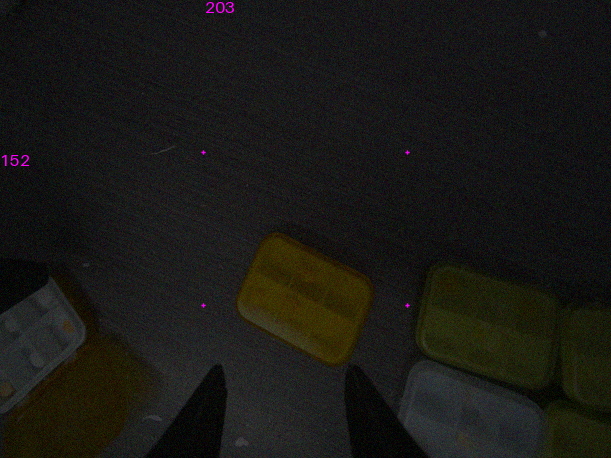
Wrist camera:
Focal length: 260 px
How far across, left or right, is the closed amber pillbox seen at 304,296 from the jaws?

0.7 cm right.

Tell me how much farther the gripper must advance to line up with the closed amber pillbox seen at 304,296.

9.1 cm.

